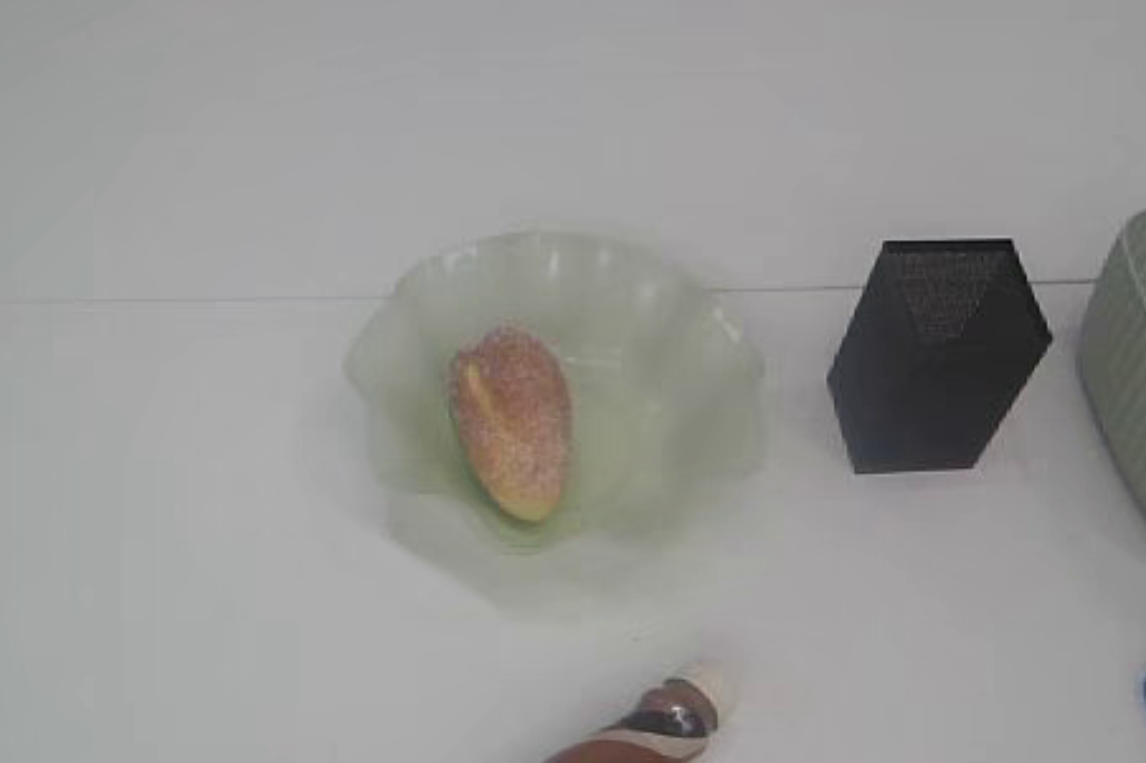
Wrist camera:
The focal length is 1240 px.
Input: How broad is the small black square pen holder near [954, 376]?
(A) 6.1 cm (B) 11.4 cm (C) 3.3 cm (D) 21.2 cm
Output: (B)
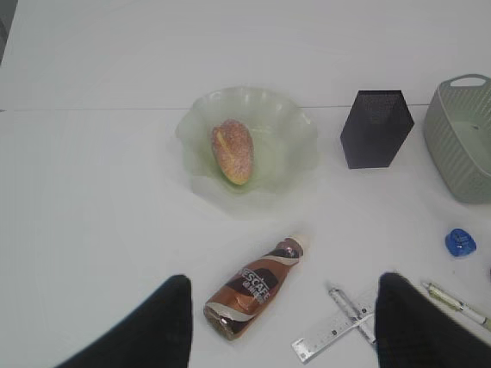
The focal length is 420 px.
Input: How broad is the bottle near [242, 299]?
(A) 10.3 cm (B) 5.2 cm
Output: (B)
